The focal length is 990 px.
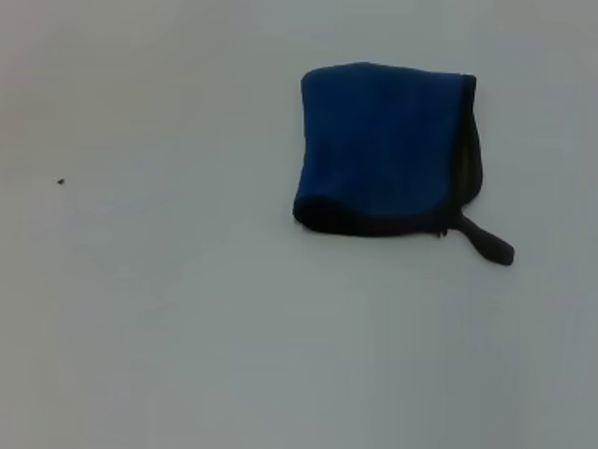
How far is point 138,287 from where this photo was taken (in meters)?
0.551

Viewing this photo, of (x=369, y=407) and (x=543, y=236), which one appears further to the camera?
(x=543, y=236)

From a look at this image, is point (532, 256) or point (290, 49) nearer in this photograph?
point (532, 256)

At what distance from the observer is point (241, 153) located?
60.3 cm

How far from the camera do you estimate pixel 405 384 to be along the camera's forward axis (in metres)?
0.513

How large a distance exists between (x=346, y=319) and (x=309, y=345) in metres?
0.026

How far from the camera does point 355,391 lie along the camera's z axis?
51.1 cm

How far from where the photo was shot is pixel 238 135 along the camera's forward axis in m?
0.611

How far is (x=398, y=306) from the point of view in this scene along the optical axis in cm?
53.9

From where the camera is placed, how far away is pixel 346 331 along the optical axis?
0.532 meters

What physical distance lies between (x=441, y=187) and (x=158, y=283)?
17.1 centimetres

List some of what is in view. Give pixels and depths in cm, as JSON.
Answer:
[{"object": "blue rag", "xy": [384, 150], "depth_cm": 58.5}]

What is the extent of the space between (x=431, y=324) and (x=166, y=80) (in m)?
0.238

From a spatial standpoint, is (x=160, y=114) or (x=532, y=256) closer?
(x=532, y=256)

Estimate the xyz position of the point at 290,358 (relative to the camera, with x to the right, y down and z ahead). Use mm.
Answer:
(-5, 71, 523)

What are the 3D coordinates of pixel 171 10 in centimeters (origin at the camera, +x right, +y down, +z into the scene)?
(-8.5, -14.2, 67.4)

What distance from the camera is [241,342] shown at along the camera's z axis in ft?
1.736

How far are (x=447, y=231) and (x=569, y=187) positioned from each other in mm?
81
